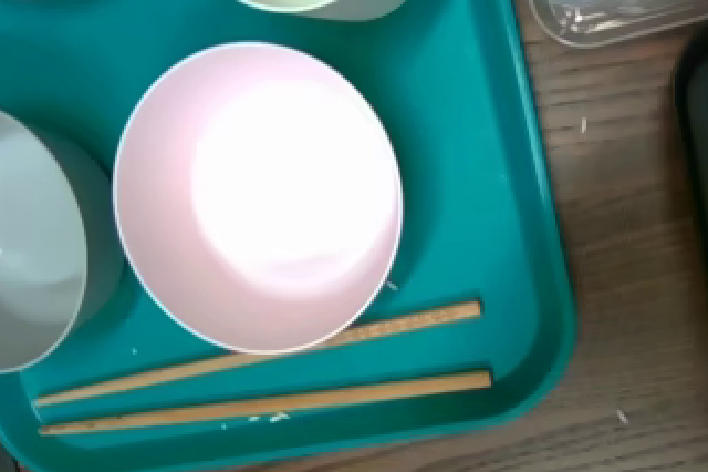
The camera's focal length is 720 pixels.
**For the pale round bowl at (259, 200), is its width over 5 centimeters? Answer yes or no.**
yes

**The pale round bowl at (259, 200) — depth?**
around 0.318 meters

